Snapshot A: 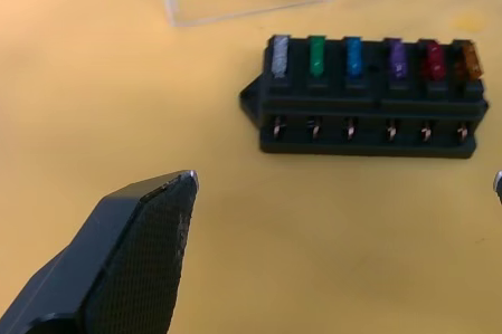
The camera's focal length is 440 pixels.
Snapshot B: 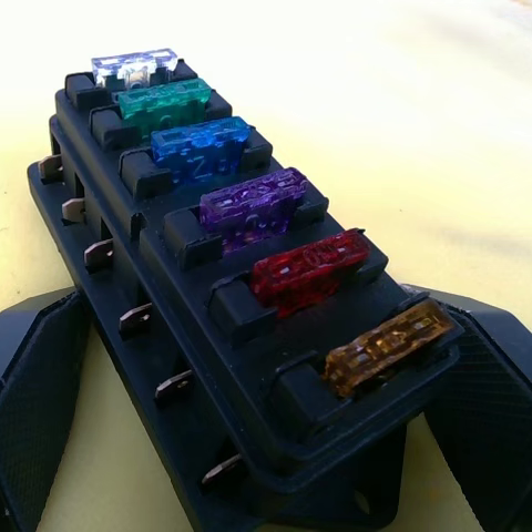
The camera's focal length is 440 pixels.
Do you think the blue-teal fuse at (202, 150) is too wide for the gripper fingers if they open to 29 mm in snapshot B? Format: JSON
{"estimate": false}
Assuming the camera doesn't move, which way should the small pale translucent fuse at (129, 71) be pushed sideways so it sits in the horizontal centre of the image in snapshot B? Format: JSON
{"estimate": "right"}
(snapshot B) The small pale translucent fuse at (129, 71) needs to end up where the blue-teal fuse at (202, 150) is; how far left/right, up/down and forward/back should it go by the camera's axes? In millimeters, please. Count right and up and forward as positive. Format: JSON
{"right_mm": 18, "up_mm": -24, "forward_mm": -17}
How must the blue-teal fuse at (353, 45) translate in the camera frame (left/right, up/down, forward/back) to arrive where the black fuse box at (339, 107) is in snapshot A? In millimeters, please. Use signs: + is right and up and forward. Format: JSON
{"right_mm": -7, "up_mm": -28, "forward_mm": -6}
